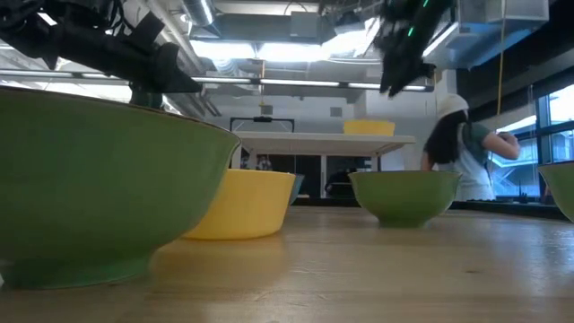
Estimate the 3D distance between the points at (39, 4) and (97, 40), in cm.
7.3
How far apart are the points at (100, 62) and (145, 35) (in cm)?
7.8
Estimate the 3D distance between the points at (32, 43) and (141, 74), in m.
0.135
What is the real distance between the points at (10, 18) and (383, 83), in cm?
61.9
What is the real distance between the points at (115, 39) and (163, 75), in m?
0.102
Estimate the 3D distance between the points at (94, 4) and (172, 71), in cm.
14.0
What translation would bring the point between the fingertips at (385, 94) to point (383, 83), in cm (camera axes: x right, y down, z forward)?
-1.1, -1.8, -2.3
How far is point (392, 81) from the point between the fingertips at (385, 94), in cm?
4.2
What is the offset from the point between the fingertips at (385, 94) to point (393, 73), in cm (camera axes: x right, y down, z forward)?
0.1, -3.4, -4.7
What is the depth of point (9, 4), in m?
0.373
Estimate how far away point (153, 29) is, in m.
0.457
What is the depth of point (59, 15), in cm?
41.4
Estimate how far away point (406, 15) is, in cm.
63.4
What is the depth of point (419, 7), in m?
0.587
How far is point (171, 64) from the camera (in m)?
0.414
